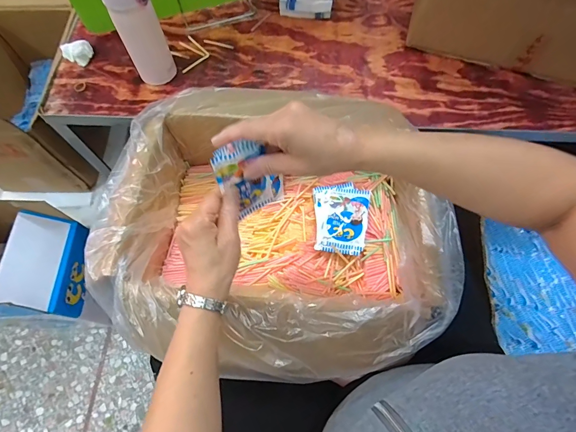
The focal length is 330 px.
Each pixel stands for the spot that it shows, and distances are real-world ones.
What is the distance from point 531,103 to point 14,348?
1.529 metres

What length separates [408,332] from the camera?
37.0cm

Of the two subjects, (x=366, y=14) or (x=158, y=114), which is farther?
(x=366, y=14)

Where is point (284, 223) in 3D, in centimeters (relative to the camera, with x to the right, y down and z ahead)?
(-0.6, 1.3, 57.9)

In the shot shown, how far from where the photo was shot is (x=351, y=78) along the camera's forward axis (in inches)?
25.30

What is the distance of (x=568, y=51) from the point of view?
0.702 meters

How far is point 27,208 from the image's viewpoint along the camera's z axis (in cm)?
74.7

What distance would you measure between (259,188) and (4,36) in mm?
1073

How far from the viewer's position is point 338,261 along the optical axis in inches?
20.44

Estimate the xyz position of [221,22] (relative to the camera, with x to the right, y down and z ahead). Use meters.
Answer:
(-0.142, -0.410, 0.701)

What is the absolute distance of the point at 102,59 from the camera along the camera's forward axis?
2.165 ft

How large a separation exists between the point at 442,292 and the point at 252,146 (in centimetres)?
28.2

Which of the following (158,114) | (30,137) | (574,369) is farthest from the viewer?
(30,137)

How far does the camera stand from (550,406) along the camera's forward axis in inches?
8.00

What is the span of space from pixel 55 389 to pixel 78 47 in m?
0.973

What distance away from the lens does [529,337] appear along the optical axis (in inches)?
27.79

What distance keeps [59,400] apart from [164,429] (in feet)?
3.264

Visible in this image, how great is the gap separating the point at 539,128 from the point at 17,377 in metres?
1.509

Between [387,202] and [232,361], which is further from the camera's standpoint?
[387,202]

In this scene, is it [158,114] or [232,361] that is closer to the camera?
[232,361]

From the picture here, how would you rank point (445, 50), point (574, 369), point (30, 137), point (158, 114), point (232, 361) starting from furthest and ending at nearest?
point (30, 137) > point (445, 50) > point (158, 114) > point (232, 361) > point (574, 369)

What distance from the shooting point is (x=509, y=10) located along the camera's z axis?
567mm

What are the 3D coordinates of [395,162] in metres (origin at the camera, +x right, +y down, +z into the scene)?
(0.104, -0.052, 0.319)
